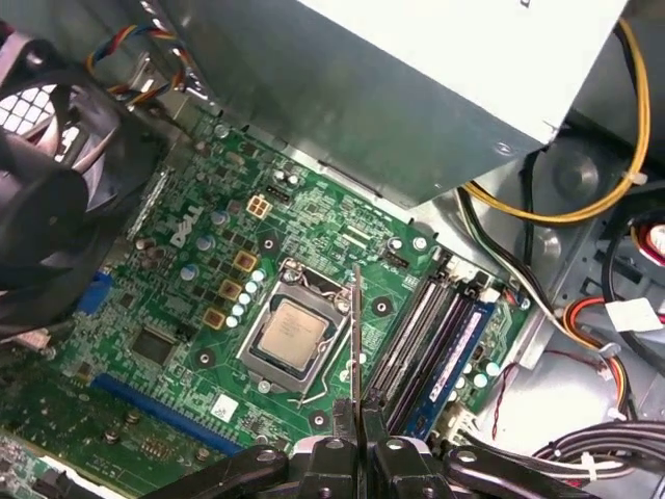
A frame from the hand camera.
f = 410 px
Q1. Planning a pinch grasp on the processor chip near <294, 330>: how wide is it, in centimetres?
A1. 3.1 centimetres

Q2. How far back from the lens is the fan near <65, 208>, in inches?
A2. 5.6 inches

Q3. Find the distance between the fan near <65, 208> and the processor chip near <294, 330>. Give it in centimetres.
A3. 13.0 centimetres

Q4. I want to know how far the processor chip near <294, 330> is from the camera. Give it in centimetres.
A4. 23.3 centimetres

